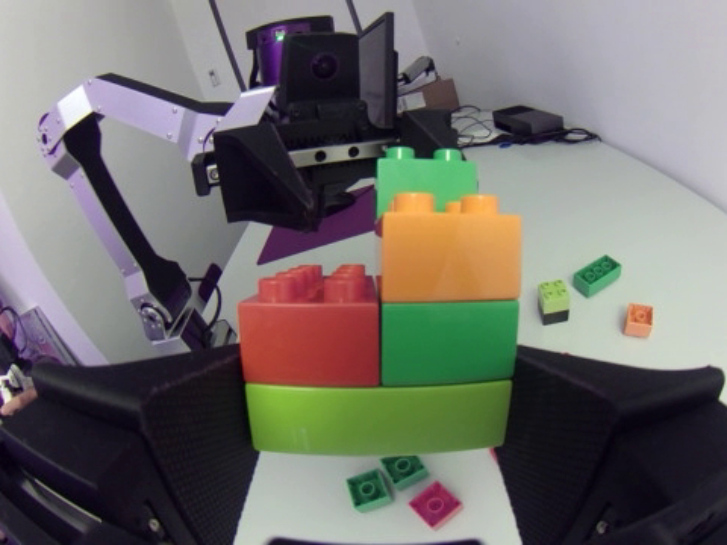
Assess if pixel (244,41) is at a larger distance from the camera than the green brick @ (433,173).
yes

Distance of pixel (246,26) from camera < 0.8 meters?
no

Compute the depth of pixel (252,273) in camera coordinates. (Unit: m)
0.695 meters, roughly.

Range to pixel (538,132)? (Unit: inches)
Around 31.0 inches.

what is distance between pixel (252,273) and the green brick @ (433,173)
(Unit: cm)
About 64.1 centimeters.

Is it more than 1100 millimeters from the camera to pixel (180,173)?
yes

